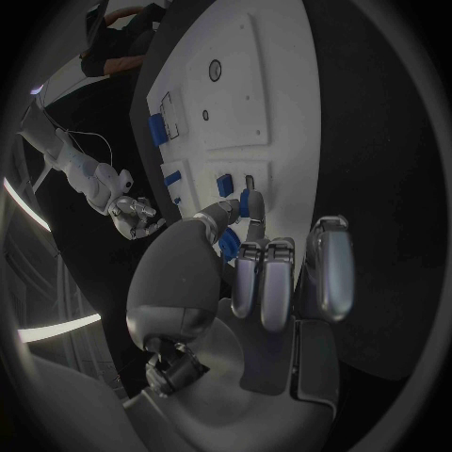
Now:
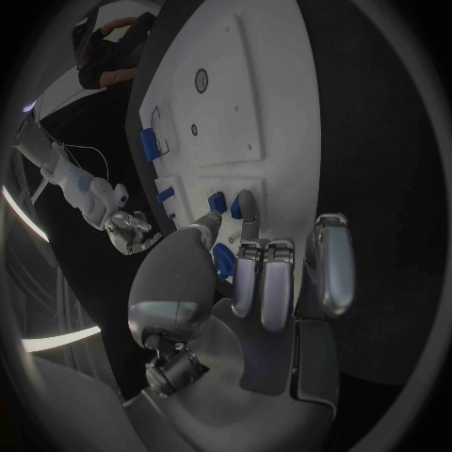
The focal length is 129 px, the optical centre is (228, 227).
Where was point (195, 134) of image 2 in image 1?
[206, 119]
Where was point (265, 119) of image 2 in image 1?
[272, 108]
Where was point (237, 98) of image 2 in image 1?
[248, 88]
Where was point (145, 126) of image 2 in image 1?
[153, 112]
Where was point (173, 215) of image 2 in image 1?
[178, 199]
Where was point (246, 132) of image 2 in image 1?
[255, 119]
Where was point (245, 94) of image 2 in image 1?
[255, 85]
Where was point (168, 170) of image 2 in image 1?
[175, 155]
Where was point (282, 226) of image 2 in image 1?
[285, 206]
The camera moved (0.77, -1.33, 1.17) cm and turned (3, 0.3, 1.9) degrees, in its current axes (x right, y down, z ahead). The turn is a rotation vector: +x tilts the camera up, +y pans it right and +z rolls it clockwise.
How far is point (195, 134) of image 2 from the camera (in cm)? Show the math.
Same point in image 1: (206, 119)
Lens distortion: too large to triangulate
Depth ≈ 14.9 cm
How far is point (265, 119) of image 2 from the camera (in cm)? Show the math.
Same point in image 1: (272, 108)
Lens distortion: too large to triangulate
Depth ≈ 9.4 cm
